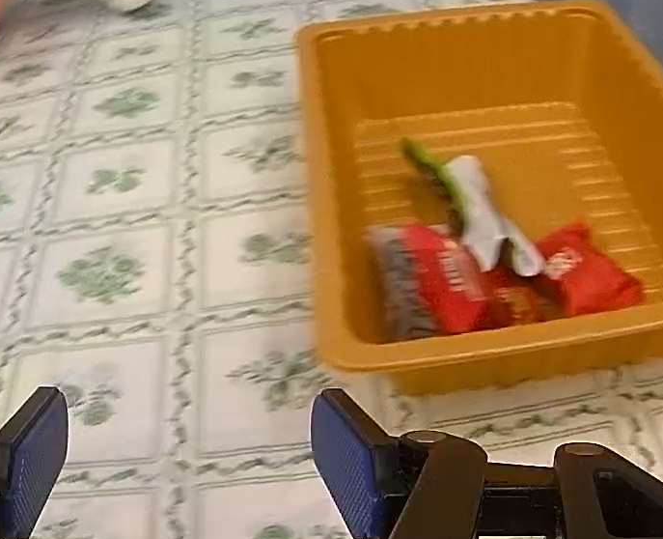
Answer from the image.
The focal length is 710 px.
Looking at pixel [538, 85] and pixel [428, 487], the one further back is pixel [538, 85].
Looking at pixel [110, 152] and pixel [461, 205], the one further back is pixel [110, 152].
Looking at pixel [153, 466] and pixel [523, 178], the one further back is pixel [523, 178].
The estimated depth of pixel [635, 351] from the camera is 300 millimetres.
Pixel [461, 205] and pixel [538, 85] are 147 millimetres apart.
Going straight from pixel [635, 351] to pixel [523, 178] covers 146 millimetres.
